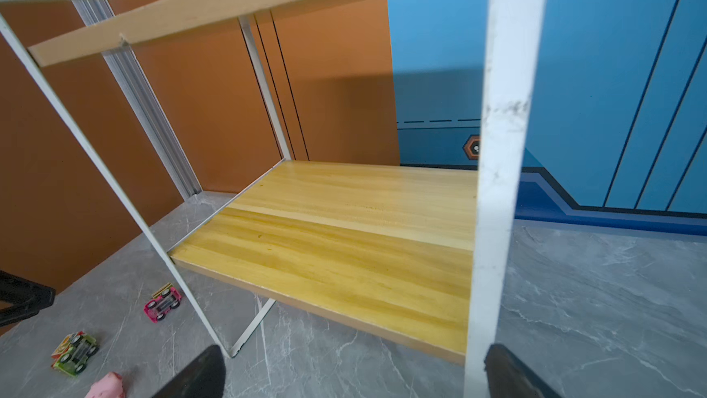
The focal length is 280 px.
How far does the hand have to reach forward to get level with the pig at (107,391)? Report lengths in centimetres. Reply in plain English.
Only counting the approach direction, the pig at (107,391) is forward of the fingertip plane by 13.1 cm.
How far does the hand have to reach forward to get level with the pink car at (166,299)? Report lengths in centimetres. Reply in plain English.
Only counting the approach direction, the pink car at (166,299) is forward of the fingertip plane by 25.6 cm.
Give the two-axis move, ignoring depth, that centers the gripper on the pig at (107,391). Report lengths in centimetres. Reply in plain English.
For the TCP to aim directly at the pig at (107,391), the required in-plane correction is 28.1 cm to the left and 23.9 cm down.
For the pink car at (166,299), what's the left/right correction for the gripper? Report lengths in centimetres. Reply in plain English.
The left-right offset of the pink car at (166,299) with respect to the end effector is 28.6 cm to the left.
